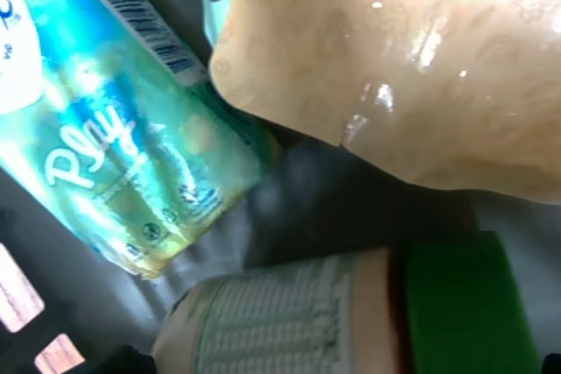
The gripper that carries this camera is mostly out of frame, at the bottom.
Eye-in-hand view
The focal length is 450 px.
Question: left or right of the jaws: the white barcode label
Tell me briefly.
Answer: Hmm, left.

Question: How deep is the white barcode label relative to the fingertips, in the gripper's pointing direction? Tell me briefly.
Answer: Something like 3.5 centimeters.

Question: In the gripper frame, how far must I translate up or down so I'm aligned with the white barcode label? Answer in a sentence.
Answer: Move 6.9 centimeters up.

